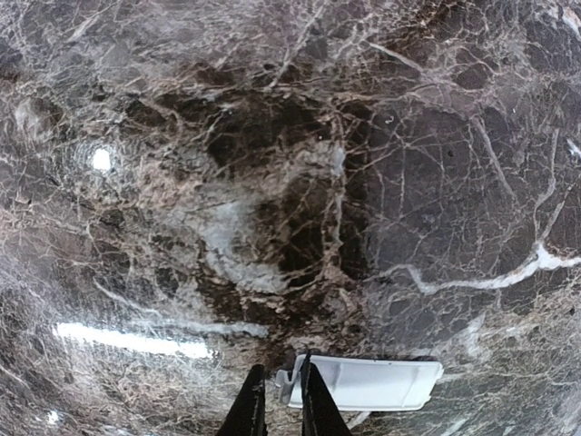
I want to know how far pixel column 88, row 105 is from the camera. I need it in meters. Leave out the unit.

0.080

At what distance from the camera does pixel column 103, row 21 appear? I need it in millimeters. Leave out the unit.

75

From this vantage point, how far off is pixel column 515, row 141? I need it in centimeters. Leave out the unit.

8.3

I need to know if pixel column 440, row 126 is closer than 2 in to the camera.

nope

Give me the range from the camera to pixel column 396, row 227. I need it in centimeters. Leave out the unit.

8.8

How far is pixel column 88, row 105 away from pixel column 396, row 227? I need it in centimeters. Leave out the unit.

10.2

